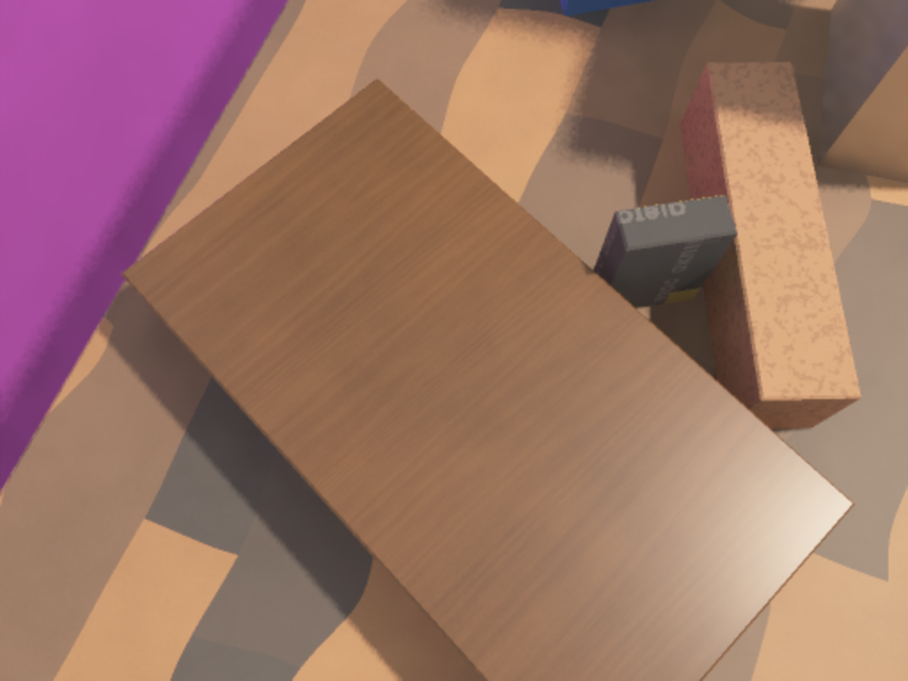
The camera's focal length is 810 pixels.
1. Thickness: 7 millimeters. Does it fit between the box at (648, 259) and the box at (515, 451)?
No
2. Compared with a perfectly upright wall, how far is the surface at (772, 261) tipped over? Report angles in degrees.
90 degrees
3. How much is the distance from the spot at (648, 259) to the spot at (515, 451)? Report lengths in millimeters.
72 millimeters
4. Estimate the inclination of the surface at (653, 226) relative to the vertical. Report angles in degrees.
90 degrees
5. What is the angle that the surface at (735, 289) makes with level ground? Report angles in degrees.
89 degrees
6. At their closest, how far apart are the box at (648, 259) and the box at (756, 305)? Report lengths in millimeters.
4 millimeters
